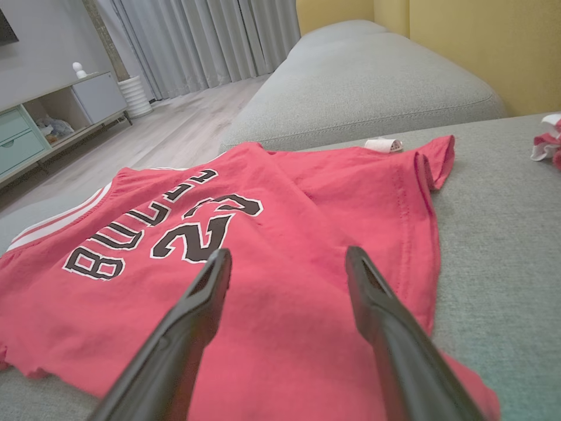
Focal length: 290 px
The z-distance from the camera to the surface at (466, 287) is 0.141 m.
Measured from the camera, the surface at (374, 256) is 0.162 m away.
From where the picture was taken, the surface at (333, 233) is about 0.185 m away.
By my estimate, the surface at (180, 95) is 3.799 m from the camera.
The surface at (12, 187) sits 2.085 m from the camera.
The depth of the surface at (175, 116) is 2.747 m.
